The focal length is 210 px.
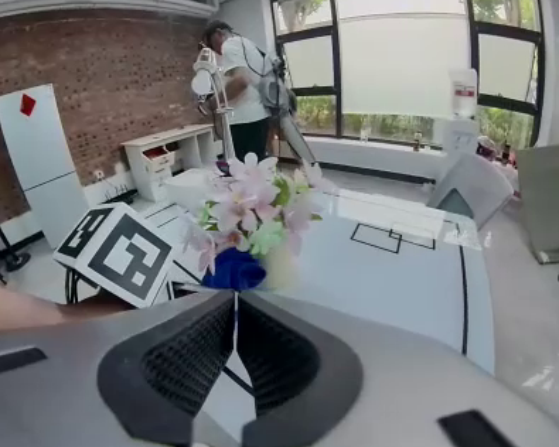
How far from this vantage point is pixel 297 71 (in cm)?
271.5

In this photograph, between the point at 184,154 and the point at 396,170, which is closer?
the point at 396,170

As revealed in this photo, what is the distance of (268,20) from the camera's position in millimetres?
2270

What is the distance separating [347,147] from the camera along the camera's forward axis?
2.718 meters

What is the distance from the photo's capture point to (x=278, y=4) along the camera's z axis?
2.214 m

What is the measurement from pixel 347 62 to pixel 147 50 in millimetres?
2767

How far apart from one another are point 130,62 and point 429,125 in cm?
396.5

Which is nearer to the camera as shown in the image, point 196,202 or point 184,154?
point 196,202

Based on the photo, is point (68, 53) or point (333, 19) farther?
point (333, 19)

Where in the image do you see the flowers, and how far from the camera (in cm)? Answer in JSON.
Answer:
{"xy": [255, 200], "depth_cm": 24.7}

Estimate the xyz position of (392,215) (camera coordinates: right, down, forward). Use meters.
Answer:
(0.282, -0.014, 0.516)

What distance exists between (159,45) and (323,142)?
2761 mm

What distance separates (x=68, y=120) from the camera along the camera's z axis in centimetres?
153.6

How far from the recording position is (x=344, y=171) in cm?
291.9

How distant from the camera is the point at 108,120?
6.350 ft

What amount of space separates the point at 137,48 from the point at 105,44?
1.505 ft

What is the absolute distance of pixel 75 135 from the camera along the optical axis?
65.58 inches

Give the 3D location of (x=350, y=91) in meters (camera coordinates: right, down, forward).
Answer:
(1.026, -1.757, 2.563)
